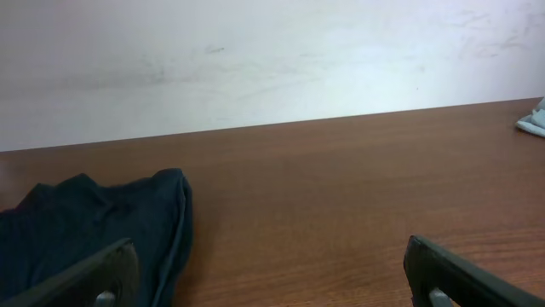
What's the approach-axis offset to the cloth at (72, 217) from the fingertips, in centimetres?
~18.8cm
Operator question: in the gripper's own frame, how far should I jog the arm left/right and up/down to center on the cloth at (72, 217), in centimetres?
23.9cm left, 13.9cm down
